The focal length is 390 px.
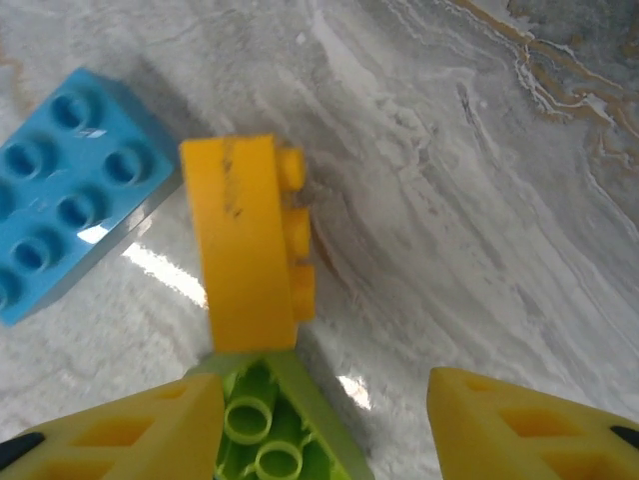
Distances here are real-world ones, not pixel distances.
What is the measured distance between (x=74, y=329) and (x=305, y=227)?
0.09 metres

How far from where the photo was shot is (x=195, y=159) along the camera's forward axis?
8.0cm

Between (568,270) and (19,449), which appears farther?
(568,270)

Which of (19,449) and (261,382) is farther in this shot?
(261,382)

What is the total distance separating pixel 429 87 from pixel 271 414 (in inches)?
3.90

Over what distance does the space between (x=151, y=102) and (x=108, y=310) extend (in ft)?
0.21

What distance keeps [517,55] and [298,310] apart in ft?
0.29

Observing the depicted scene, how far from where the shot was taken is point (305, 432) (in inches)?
4.41

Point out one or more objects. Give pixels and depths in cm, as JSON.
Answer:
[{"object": "small orange brick", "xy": [250, 245], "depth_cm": 8.4}, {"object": "blue brick", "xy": [60, 190], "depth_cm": 9.3}, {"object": "green brick", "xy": [265, 430], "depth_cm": 10.5}]

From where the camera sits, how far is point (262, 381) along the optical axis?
11.0cm

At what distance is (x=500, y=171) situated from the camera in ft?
0.37

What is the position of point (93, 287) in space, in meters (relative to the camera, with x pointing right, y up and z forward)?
(-0.070, -0.014, 0.119)

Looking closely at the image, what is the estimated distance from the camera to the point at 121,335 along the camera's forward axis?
0.12 metres

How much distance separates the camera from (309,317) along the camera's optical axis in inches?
3.67

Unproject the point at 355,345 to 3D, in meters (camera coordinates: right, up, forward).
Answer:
(0.011, -0.033, 0.123)

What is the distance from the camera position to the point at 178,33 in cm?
10.4

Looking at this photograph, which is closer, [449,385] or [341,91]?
[449,385]

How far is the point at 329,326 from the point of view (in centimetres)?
12.2
